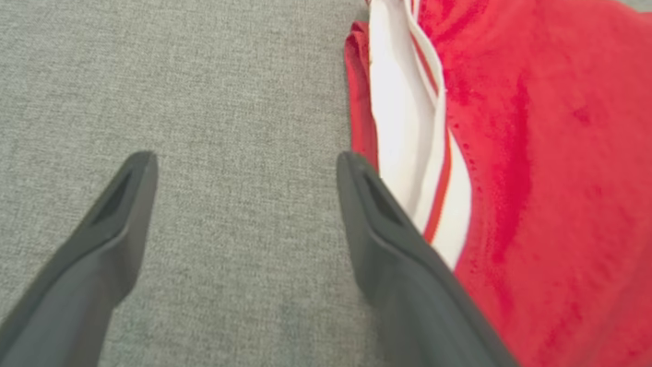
Question: Which is nearer in depth, the point at (617, 315) or the point at (127, 349)?
Answer: The point at (127, 349)

Question: Which is nearer in depth, the point at (535, 182) or the point at (5, 256)?
Answer: The point at (5, 256)

Question: Which is nearer in depth, the point at (54, 104) or the point at (496, 15)?
Answer: The point at (54, 104)

Question: Find the distance between the point at (388, 102) and the camera.
Answer: Approx. 17.0 cm

Question: How far does the point at (5, 256) sit from the point at (127, 349)?
Answer: Approx. 5.0 cm

Question: How far apart, point to point, are the point at (496, 15) and the point at (535, 182)?
Answer: Approx. 7.7 cm

